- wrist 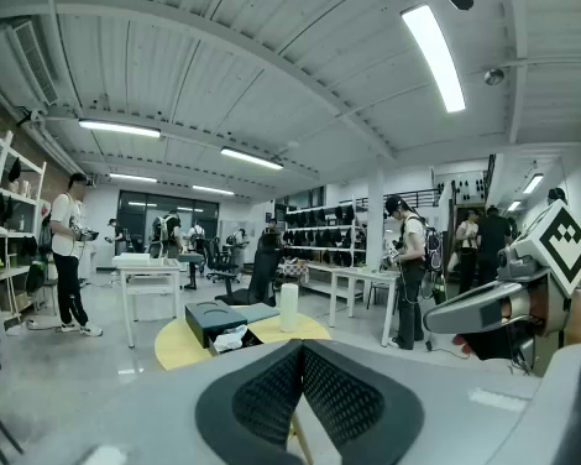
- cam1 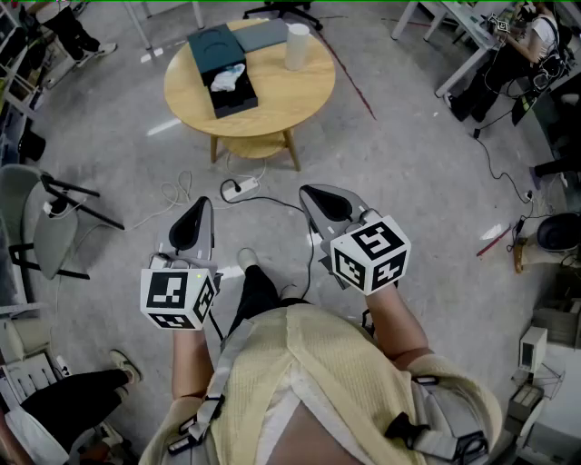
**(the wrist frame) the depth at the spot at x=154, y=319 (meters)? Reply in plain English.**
1.96 metres.

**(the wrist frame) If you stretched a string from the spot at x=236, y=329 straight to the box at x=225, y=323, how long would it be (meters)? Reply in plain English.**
About 0.04 metres, straight-line.

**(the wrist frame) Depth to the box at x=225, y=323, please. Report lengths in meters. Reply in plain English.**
It's roughly 0.51 metres from the lens.

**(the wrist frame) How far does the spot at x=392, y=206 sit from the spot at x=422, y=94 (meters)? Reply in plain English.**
Just about 1.51 metres.

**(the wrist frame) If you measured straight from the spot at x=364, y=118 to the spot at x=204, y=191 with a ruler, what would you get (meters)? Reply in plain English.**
4.73 metres or so.

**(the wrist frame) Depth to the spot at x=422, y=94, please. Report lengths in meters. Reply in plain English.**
Somewhere near 1.71 metres.

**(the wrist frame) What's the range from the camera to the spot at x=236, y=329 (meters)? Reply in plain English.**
It's roughly 0.53 metres from the lens.

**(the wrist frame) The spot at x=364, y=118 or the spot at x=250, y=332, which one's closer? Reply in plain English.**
I'd say the spot at x=250, y=332.

